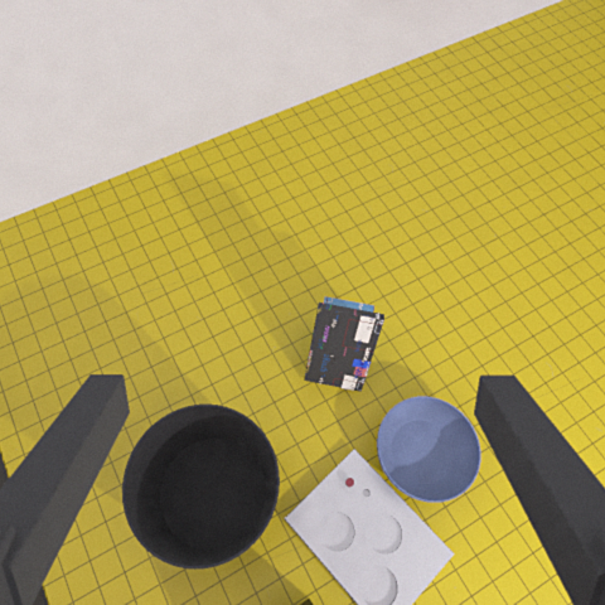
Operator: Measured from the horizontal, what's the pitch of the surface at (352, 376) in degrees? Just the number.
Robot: 68
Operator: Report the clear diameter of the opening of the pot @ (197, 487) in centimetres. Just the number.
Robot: 12.7
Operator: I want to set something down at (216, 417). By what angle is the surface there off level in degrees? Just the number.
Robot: 85
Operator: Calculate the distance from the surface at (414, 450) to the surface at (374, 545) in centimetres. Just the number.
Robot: 10.1
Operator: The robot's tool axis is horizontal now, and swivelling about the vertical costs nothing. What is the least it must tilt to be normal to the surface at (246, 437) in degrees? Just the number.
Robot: 9
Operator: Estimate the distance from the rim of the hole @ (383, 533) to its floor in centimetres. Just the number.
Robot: 0.3
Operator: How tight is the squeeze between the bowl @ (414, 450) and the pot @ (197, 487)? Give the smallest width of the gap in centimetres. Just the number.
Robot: 10.6
